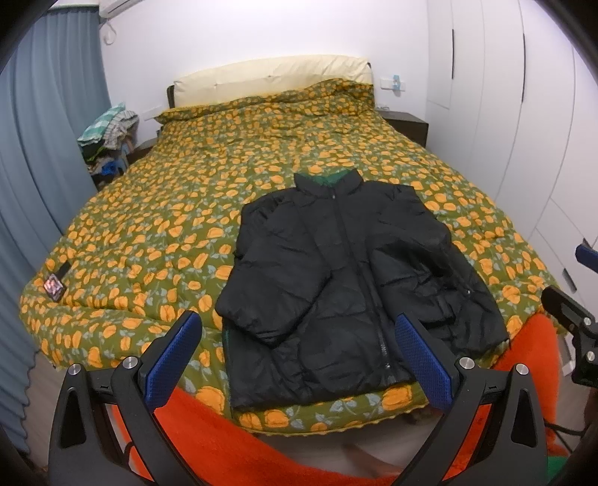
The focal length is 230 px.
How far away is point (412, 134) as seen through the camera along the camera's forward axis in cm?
156.8

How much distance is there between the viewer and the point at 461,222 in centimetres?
55.3

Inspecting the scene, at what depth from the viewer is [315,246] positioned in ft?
1.54

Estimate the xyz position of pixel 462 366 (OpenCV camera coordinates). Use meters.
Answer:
(0.064, 0.046, 0.062)

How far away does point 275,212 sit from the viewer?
491 mm

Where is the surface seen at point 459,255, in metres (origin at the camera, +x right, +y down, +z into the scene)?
(0.364, 0.019, 0.419)

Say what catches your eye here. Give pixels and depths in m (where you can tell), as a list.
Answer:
- black puffer jacket (348, 277): 0.428 m
- orange blanket (232, 441)

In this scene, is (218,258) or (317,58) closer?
(218,258)

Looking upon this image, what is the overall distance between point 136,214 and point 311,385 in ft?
2.76

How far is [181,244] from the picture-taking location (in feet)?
1.89

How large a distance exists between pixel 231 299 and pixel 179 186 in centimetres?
71.0

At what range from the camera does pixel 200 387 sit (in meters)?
0.29

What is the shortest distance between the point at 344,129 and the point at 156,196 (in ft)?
3.57

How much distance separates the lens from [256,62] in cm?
137.0

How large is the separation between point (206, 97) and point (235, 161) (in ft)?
3.33

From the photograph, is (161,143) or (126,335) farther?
(161,143)

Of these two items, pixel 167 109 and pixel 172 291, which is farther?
pixel 167 109

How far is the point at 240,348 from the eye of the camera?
333 mm
